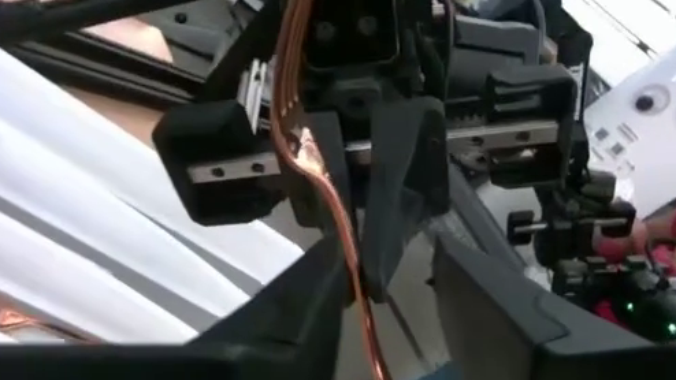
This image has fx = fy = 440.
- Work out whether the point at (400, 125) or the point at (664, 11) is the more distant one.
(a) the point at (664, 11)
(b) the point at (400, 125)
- a
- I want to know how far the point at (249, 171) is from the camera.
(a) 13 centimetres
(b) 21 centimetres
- b
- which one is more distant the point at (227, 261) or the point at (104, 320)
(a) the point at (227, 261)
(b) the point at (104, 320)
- a
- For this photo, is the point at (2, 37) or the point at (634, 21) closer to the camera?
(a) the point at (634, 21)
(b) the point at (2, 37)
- b
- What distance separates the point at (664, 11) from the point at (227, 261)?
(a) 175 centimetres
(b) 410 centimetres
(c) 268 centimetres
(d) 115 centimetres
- b
